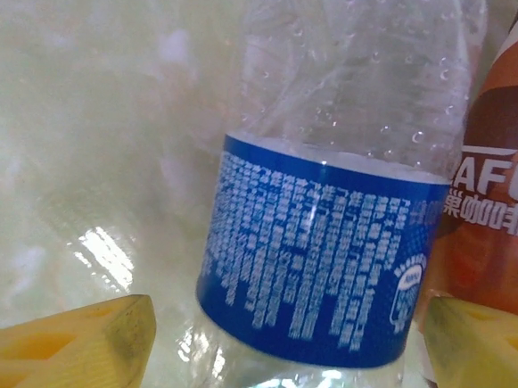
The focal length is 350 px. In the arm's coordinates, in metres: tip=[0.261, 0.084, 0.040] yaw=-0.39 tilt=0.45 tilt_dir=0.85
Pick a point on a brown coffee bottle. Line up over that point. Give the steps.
Brown coffee bottle: at (513, 174)
Spot straight below the gripper: (289, 292)
Offset right in the picture ≈ 0.050 m
Offset up in the picture ≈ 0.033 m
Picture right, in the arm's axes = (cos(yaw), sin(yaw)) = (cos(-0.39), sin(-0.39)) = (0.925, -0.380)
Picture up, in the arm's axes = (-sin(yaw), cos(yaw)) = (0.380, 0.925)
Move = offset right × picture right + offset up × picture up = 0.050 × (0.925, -0.380) + 0.033 × (0.380, 0.925) = (0.059, 0.012) m
Goal = tip + move = (0.261, 0.084) + (0.059, 0.012) = (0.320, 0.096) m
Length of the move = √(0.059² + 0.012²) = 0.060 m
Lined up to begin with (within 0.02 m)? 0.060 ≥ 0.02, so no
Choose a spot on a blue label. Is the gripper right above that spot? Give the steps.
Blue label: at (321, 273)
Spot straight below the gripper: (289, 292)
Offset right in the picture ≈ 0.002 m
Offset up in the picture ≈ 0.013 m
Picture right, in the arm's axes = (cos(yaw), sin(yaw)) = (cos(-0.39), sin(-0.39)) = (0.925, -0.380)
Picture up, in the arm's axes = (-sin(yaw), cos(yaw)) = (0.380, 0.925)
Move = offset right × picture right + offset up × picture up = 0.002 × (0.925, -0.380) + 0.013 × (0.380, 0.925) = (0.007, 0.011) m
Goal = tip + move = (0.261, 0.084) + (0.007, 0.011) = (0.268, 0.095) m
Length of the move = √(0.007² + 0.011²) = 0.013 m
Lined up (within 0.02 m)? 0.013 < 0.02, so yes
